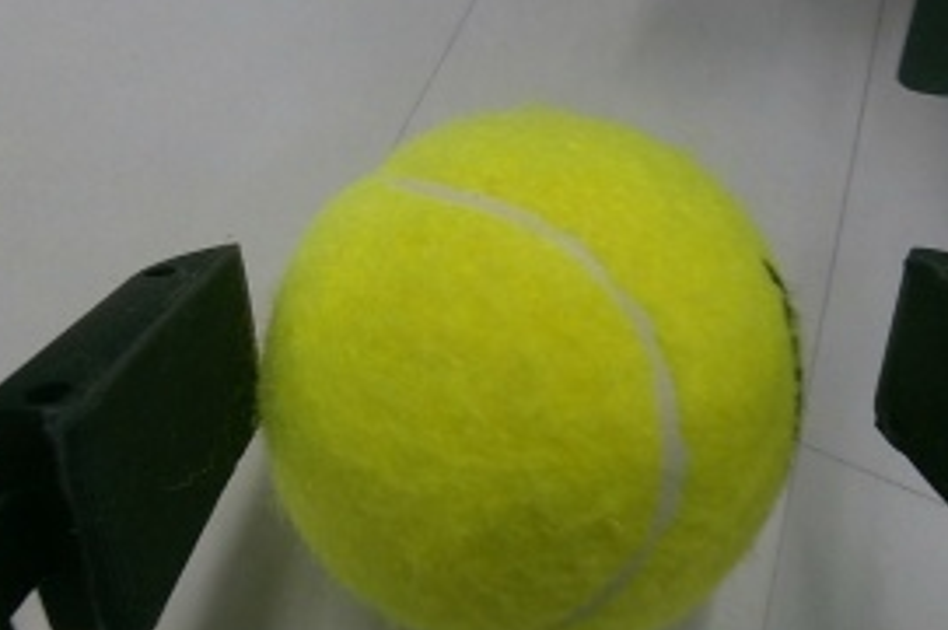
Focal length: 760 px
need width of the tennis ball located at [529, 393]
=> Around 5.7 cm across.
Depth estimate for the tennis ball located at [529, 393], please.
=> 6.7 cm or so.
